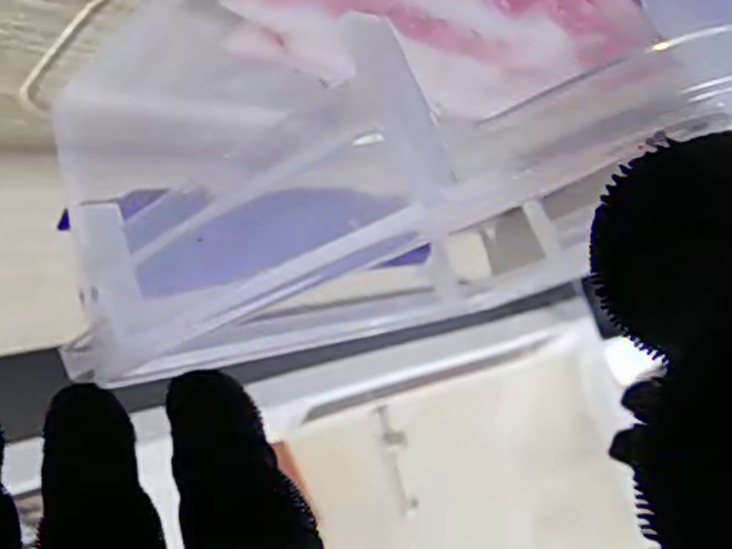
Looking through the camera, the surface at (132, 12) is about 0.142 meters away.
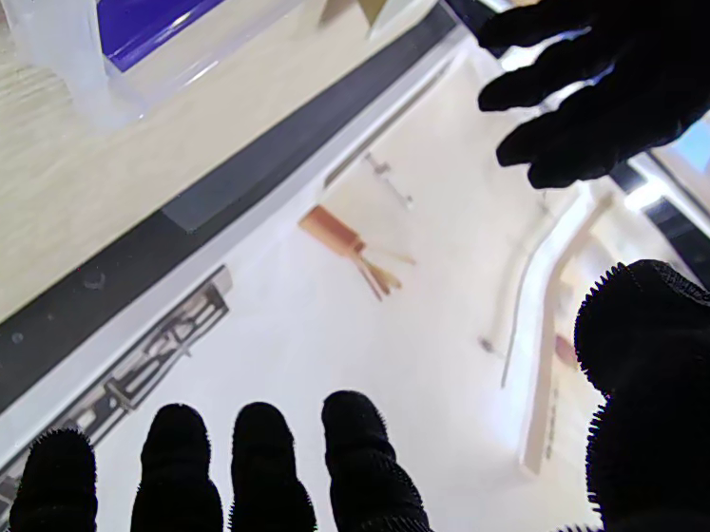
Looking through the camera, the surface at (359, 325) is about 0.606 meters away.
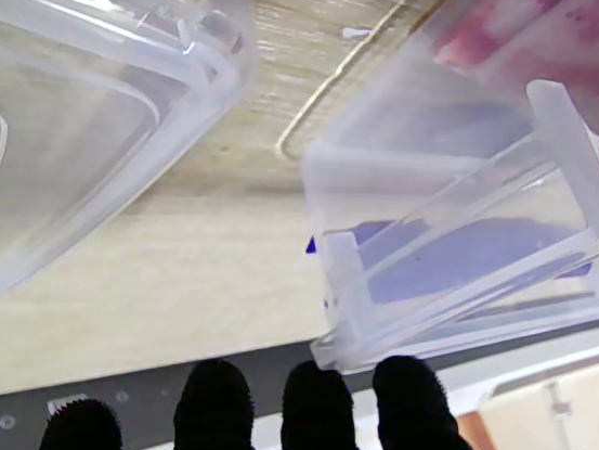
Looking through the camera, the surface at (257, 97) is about 0.156 meters away.
